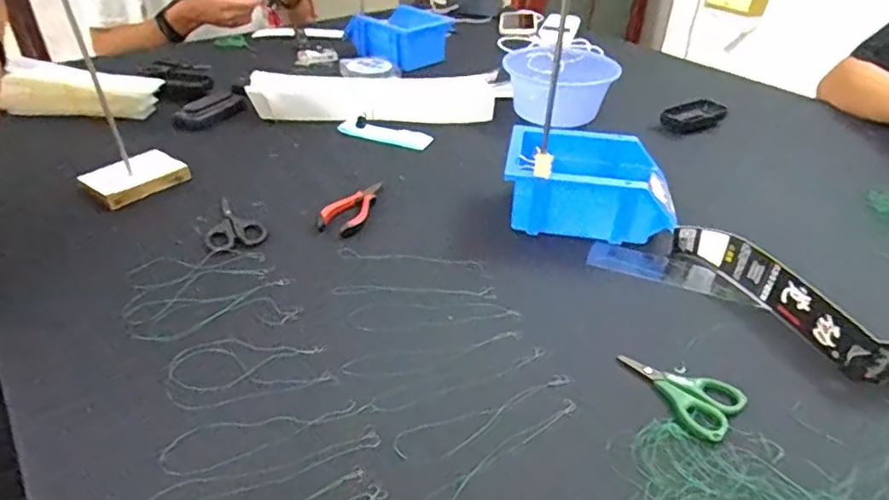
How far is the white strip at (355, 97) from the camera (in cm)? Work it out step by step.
Opposite edges: (248, 97), (495, 100)
Real size: about 37.3 cm
Apparent size = sqrt((495 - 248)^2 + (100 - 97)^2) = 247 px
Focal length: about 590 px
Distance = focal length * real size / apparent size = 590 * 37.3 / 247 = 89.1 cm
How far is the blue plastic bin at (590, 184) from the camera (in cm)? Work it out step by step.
Opposite edges: (504, 178), (670, 194)
Real size: about 18.8 cm
Apparent size = sqrt((670 - 504)^2 + (194 - 178)^2) = 167 px
Distance = focal length * real size / apparent size = 590 * 18.8 / 167 = 66.4 cm
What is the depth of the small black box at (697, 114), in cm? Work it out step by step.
Opposite edges: (660, 125), (727, 108)
Real size: about 10.8 cm
Apparent size = sqrt((727 - 660)^2 + (125 - 108)^2) = 69 px
Distance = focal length * real size / apparent size = 590 * 10.8 / 69 = 92.3 cm
